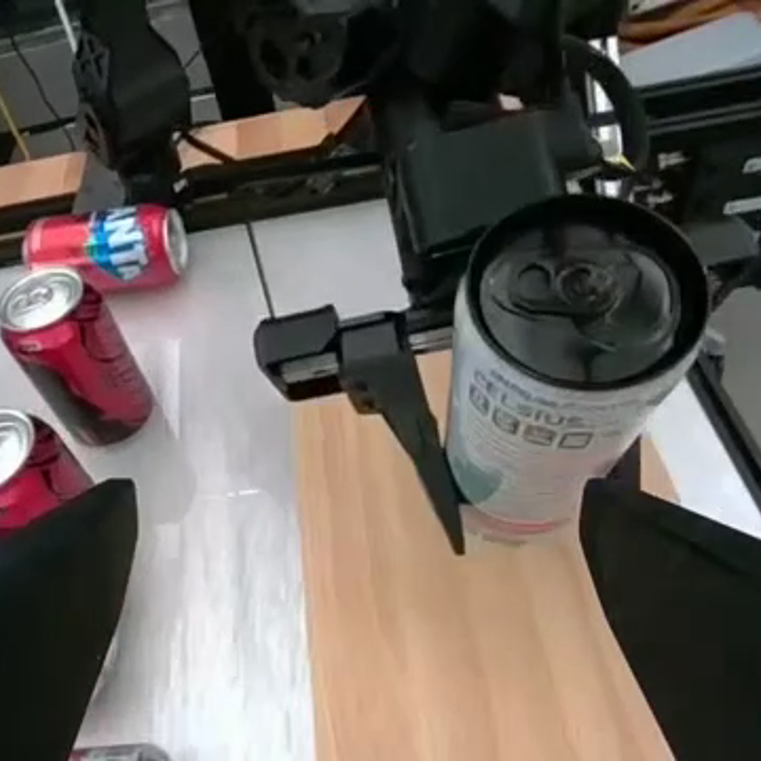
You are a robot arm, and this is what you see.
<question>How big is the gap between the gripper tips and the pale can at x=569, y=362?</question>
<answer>7 centimeters.</answer>
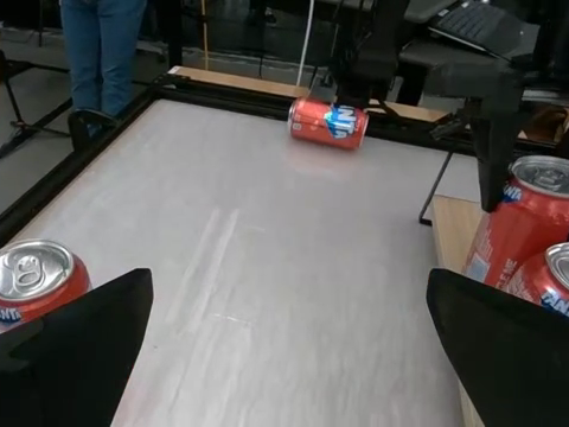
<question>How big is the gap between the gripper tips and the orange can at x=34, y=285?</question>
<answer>19 centimeters.</answer>
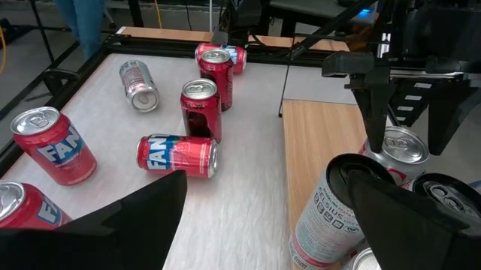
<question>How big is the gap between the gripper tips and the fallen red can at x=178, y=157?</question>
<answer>28 centimeters.</answer>
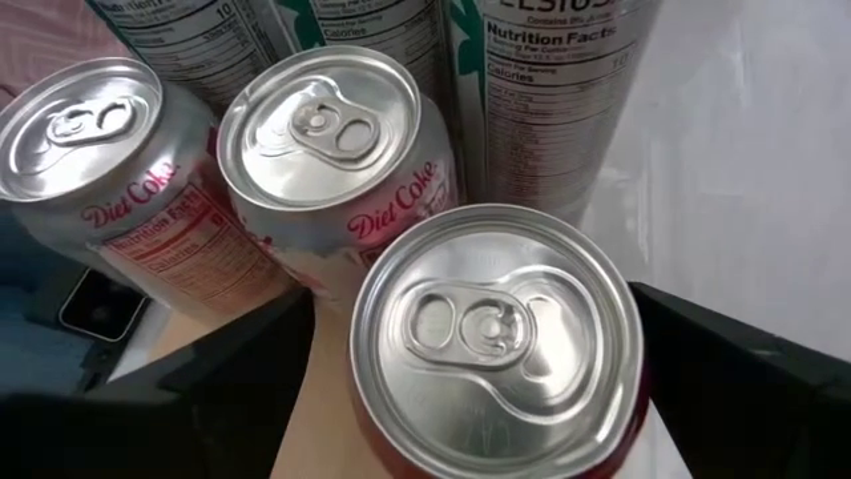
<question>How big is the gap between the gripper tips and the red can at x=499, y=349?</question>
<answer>3 centimeters.</answer>
